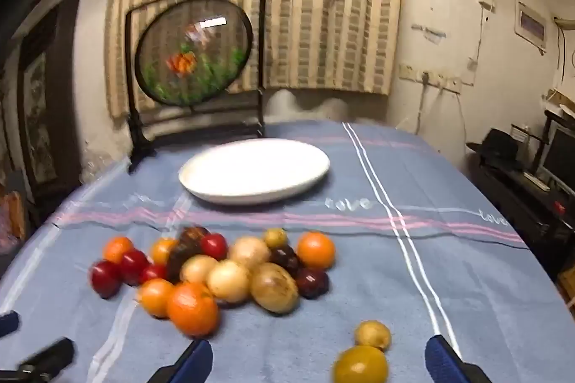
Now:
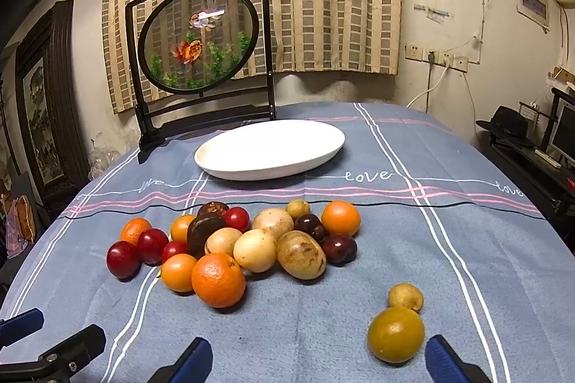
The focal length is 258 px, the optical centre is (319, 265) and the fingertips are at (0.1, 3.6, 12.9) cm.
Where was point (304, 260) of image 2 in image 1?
[274, 294]
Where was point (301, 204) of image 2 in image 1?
[278, 234]
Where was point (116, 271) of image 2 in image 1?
[97, 288]
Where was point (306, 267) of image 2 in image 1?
[277, 301]
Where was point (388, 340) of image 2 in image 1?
[350, 378]
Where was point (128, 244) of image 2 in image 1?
[110, 263]
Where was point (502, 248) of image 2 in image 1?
[479, 280]
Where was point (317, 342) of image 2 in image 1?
[284, 374]
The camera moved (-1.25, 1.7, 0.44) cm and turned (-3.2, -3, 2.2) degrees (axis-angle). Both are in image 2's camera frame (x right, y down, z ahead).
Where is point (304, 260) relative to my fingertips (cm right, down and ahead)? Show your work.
Same point in image 1: (274, 294)
Lens distortion: small
With the camera's turn undone = (274, 294) rotated by (3.2, 3, -2.2) degrees = (289, 281)
Disparity in y = 281 − 260 = 21 px
Pixels from centre = 281 − 265 = 16 px
Depth = (focal length × move down − pixels from centre × move ahead) / disparity = (258 × 1.7 − 16 × 0.44) / 21 = (438.6 − 7.04) / 21 = 431.56 / 21 = 20.6 cm
Right of the camera = (x − centre x) × depth / focal length = (304 − 319) × 20.6 / 258 = -1.2 cm
Down from the camera = (y − centre y) × depth / focal length = (260 − 265) × 20.6 / 258 = -0.4 cm
Offset = (right, down, depth) − fingertips = (-1.2, -0.4, 20.6) − (0.1, 3.6, 12.9) = (-1.3, -4.0, 7.7) cm
If I closed now, would that point be between the fingertips? no
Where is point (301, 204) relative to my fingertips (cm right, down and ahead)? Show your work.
Same point in image 1: (278, 234)
Lens distortion: small
With the camera's turn undone = (278, 234) rotated by (3.2, 3, -2.2) degrees = (290, 221)
Disparity in y = 221 − 204 = 17 px
Pixels from centre = 221 − 265 = -44 px
Depth = (focal length × move down − pixels from centre × move ahead) / disparity = (258 × 1.7 − (-44) × 0.44) / 17 = (438.6 − (-19.36)) / 17 = 457.96 / 17 = 26.9 cm
Right of the camera = (x − centre x) × depth / focal length = (301 − 319) × 26.9 / 258 = -1.9 cm
Down from the camera = (y − centre y) × depth / focal length = (204 − 265) × 26.9 / 258 = -6.4 cm
Offset = (right, down, depth) − fingertips = (-1.9, -6.4, 26.9) − (0.1, 3.6, 12.9) = (-2.0, -10.0, 14.0) cm
If I closed now, would that point be between the fingertips? no
